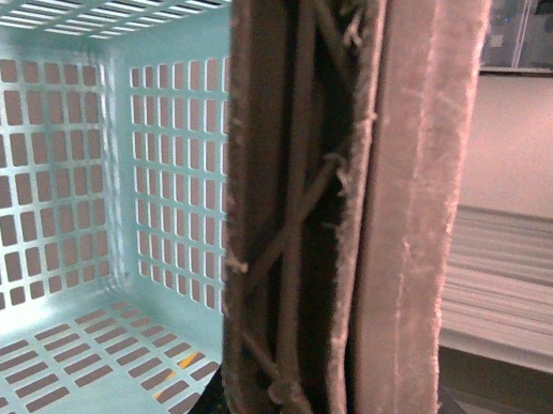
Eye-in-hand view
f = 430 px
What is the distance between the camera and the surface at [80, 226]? 0.334 metres
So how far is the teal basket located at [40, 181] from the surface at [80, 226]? 0.048 metres
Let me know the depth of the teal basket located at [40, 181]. 0.303 metres
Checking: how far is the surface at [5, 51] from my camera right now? 0.272 metres
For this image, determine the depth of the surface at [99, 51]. 0.313 metres
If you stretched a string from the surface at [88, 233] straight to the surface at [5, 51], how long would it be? 0.139 metres
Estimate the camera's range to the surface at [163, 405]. 0.269 metres
